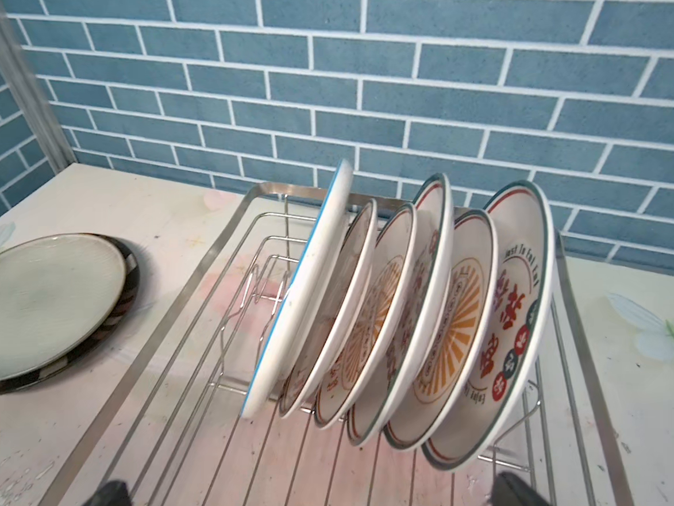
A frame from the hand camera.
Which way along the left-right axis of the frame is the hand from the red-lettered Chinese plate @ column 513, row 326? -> Left.
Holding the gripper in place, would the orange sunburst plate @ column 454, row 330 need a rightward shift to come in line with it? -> Nope.
